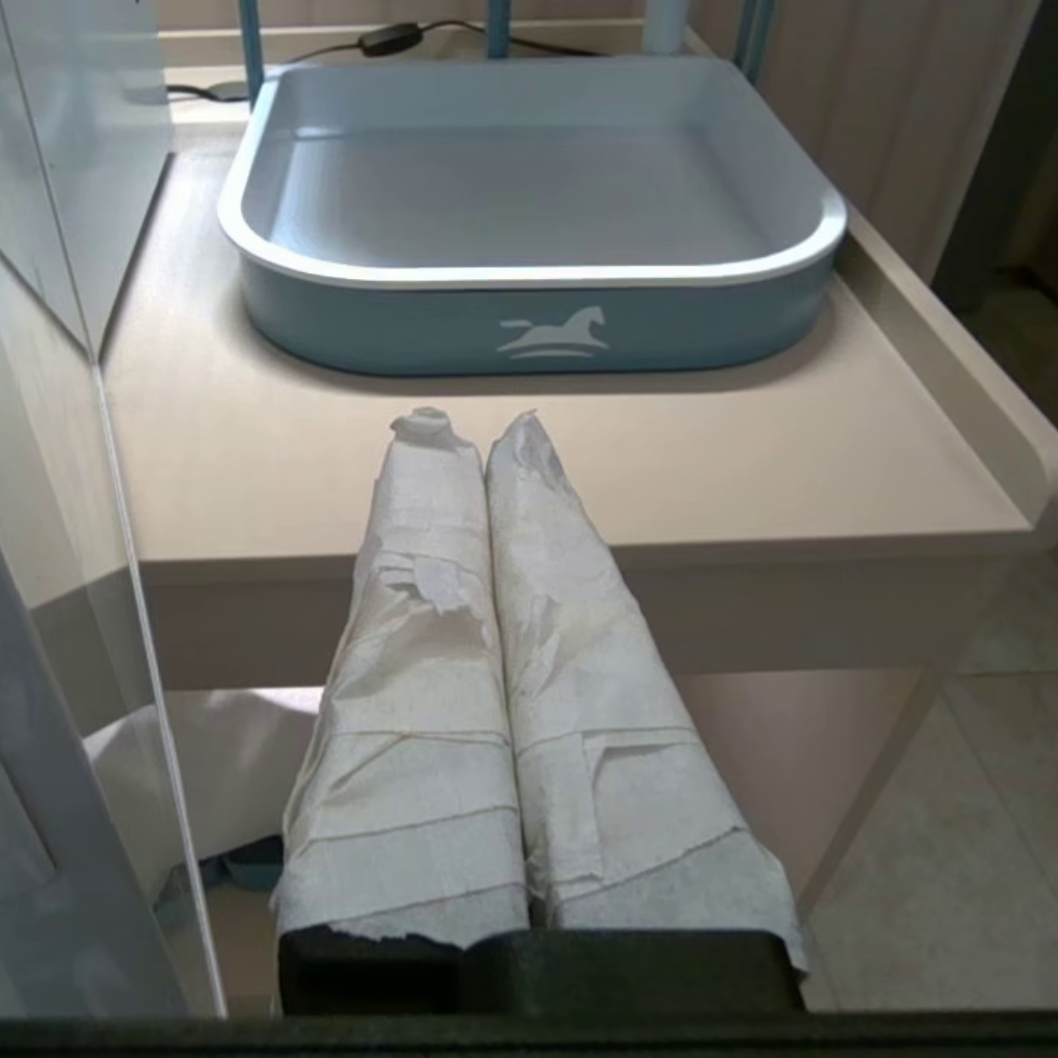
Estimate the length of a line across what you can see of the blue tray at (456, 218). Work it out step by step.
Actual size ≈ 34.0 cm
Opposite edges: (221, 228), (844, 203)
Size in the image = √((844 - 221)² + (228 - 203)²) = 624 px
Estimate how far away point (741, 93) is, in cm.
66.9
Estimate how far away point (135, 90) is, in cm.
62.6
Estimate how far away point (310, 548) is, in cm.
41.2
